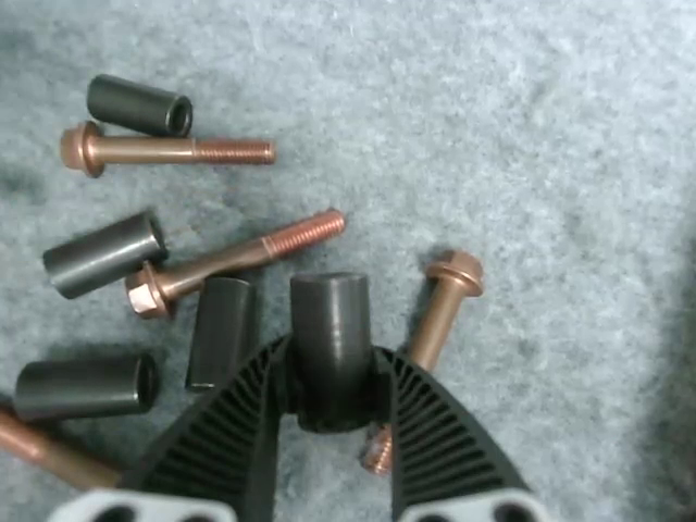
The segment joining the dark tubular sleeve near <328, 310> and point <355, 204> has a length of 3 inches.
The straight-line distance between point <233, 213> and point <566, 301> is 5 inches.
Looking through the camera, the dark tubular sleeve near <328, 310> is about 5 inches away.
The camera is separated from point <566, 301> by 7 inches.
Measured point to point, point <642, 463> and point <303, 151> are 6 inches apart.
